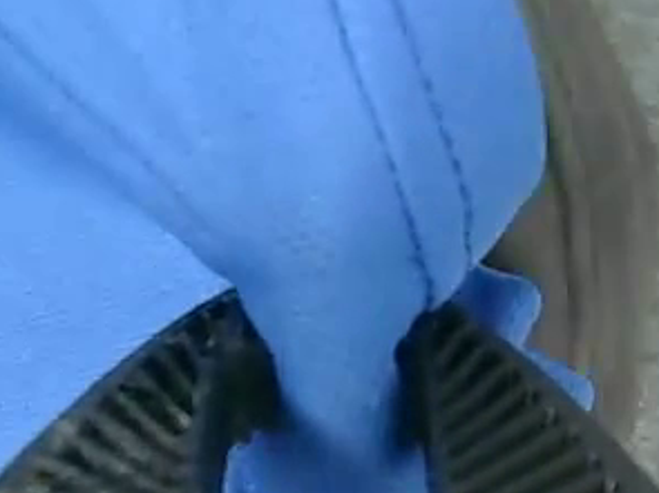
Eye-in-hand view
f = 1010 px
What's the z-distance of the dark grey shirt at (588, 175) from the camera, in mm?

That's 249 mm.

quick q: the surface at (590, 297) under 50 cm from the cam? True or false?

true

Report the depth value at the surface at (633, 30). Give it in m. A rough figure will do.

It's 0.24 m away.

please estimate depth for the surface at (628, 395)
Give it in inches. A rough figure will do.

Around 10 in.

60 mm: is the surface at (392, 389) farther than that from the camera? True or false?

true

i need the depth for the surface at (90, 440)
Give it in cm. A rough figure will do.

10 cm from the camera.

